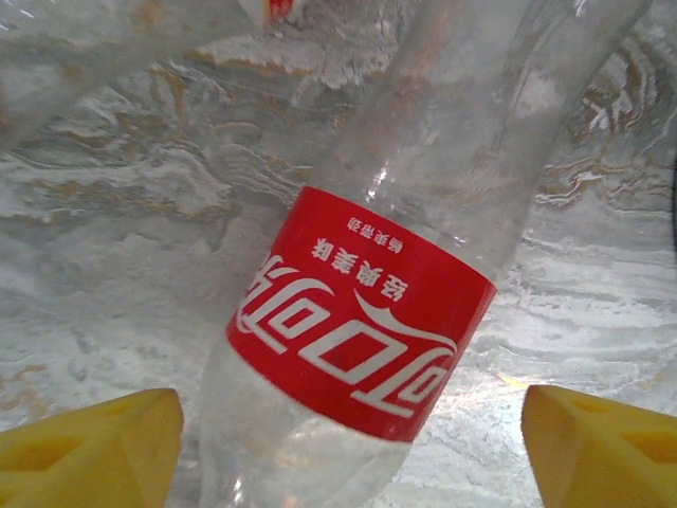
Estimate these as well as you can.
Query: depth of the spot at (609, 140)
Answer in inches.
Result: I'd say 6.4 in.
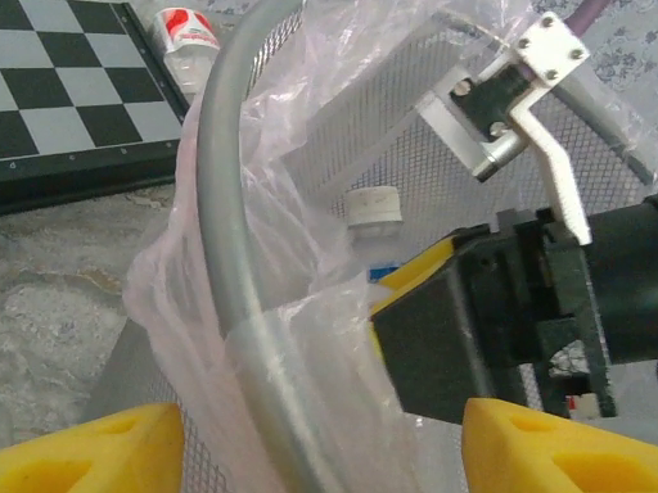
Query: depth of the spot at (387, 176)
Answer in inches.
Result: I'd say 10.8 in.
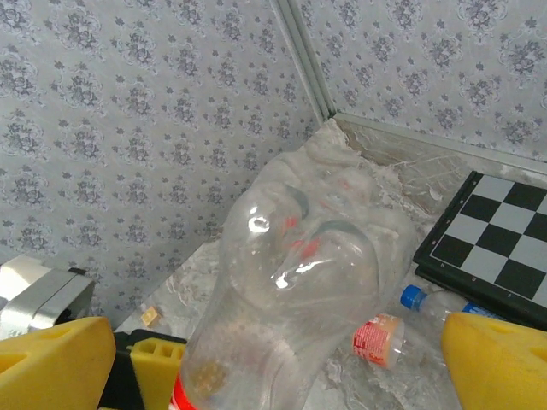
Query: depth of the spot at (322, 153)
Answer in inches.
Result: I'd say 29.2 in.
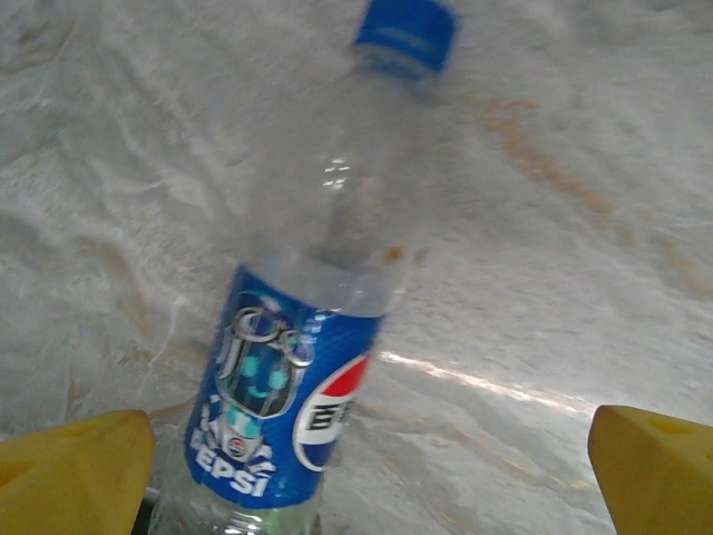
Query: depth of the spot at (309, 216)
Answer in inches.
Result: I'd say 6.1 in.
